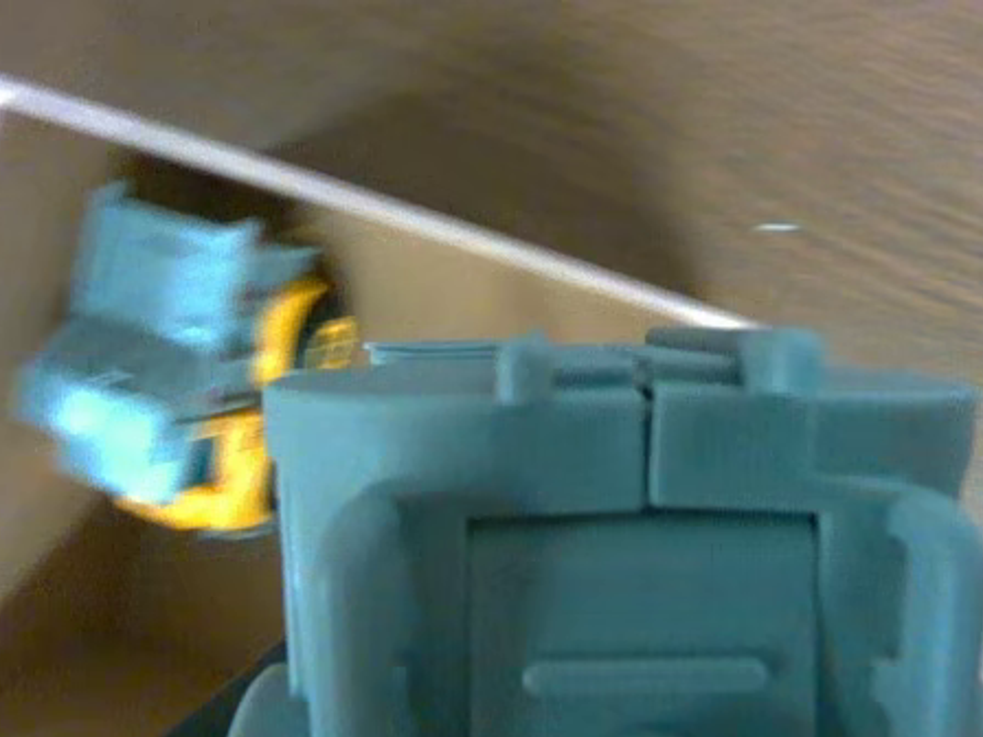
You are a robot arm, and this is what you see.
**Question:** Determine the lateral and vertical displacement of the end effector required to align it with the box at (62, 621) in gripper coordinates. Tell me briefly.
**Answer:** You'd move 6.9 inches left and 4.2 inches down.

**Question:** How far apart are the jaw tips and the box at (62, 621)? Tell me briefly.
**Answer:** My estimate: 9.3 inches.

